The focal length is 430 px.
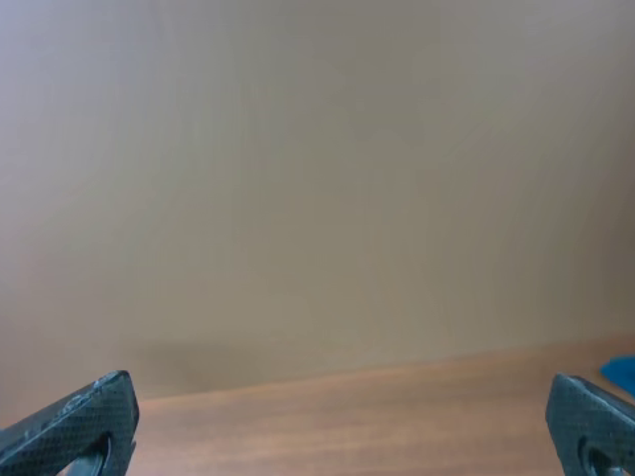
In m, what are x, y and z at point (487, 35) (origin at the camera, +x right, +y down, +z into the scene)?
(0.212, -0.253, 0.516)

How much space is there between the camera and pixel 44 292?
75.1 centimetres

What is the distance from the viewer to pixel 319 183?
0.611 m

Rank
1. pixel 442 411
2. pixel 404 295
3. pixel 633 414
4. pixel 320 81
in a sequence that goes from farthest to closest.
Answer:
pixel 404 295 → pixel 320 81 → pixel 442 411 → pixel 633 414

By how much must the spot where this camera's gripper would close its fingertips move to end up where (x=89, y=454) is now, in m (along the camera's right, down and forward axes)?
(-0.050, 0.006, -0.012)

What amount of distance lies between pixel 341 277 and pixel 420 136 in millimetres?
231

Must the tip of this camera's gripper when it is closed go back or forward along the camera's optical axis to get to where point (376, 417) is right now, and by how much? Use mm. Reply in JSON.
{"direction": "forward", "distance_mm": 457}

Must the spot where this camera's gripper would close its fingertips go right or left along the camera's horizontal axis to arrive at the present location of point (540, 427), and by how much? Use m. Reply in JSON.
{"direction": "right", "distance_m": 0.237}

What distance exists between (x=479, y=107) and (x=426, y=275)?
0.242 meters

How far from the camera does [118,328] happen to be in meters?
0.744

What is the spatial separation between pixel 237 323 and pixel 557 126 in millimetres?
546

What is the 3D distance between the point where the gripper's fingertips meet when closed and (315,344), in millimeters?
601

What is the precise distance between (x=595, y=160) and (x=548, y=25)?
7.14 inches

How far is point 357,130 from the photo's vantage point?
0.581 m

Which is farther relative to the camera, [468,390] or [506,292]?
[506,292]

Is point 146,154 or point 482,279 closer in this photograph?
point 482,279

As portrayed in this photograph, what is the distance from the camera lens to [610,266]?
22.08 inches

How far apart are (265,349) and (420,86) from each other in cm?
46.1

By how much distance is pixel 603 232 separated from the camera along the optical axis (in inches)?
21.69

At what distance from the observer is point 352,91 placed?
568mm

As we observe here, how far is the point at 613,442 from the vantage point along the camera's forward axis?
0.070m

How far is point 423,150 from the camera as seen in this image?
0.570 m

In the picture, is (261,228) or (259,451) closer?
(259,451)

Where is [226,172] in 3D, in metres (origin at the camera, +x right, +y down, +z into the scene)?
(-0.129, -0.095, 0.633)

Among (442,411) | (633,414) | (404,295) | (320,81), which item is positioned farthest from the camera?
(404,295)

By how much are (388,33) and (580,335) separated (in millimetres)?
501

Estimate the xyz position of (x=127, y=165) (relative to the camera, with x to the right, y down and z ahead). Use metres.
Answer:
(-0.280, -0.107, 0.659)
